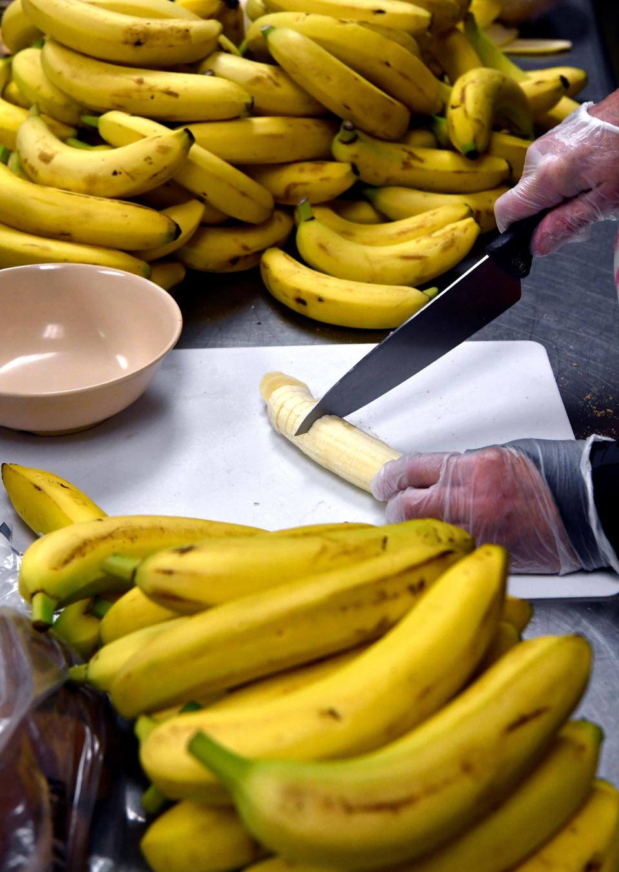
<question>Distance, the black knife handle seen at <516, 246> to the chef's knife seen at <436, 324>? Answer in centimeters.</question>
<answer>7.9 cm</answer>
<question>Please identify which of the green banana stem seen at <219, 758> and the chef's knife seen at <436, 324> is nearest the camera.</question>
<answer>the green banana stem</answer>
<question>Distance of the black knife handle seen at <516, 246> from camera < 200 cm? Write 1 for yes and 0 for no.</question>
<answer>1</answer>
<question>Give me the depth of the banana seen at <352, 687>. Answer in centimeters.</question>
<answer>57.2 cm</answer>
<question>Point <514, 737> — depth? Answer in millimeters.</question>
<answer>563 mm</answer>
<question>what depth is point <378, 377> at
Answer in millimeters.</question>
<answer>939 mm</answer>
